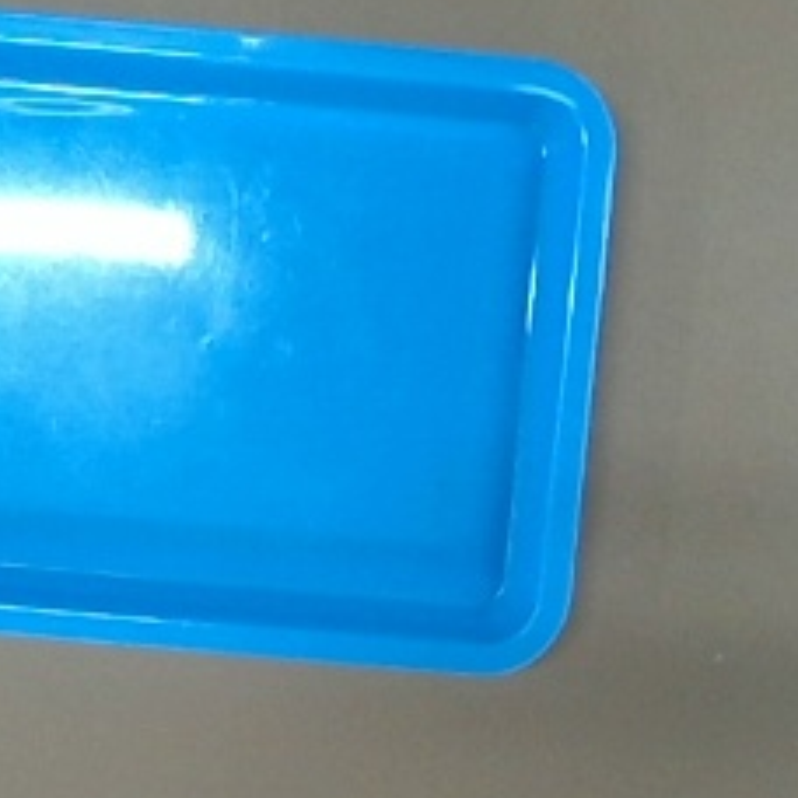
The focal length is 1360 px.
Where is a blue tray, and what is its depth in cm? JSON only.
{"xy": [204, 355], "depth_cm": 60.6}
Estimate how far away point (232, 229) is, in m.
0.602
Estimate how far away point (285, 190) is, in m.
0.602
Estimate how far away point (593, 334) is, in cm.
58.2
